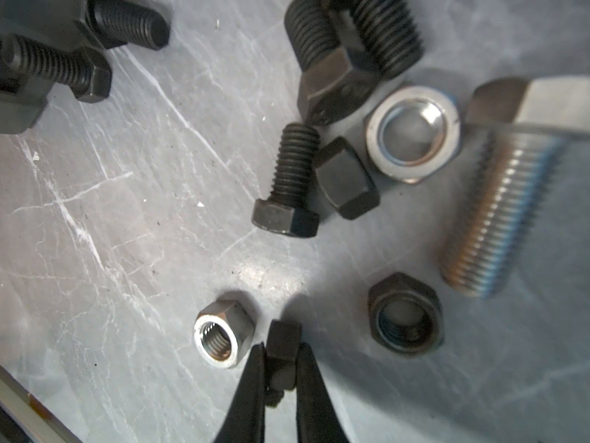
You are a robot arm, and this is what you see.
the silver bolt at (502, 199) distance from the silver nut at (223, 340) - 0.110 m
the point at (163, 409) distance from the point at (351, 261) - 0.143 m
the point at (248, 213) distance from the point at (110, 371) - 0.149 m
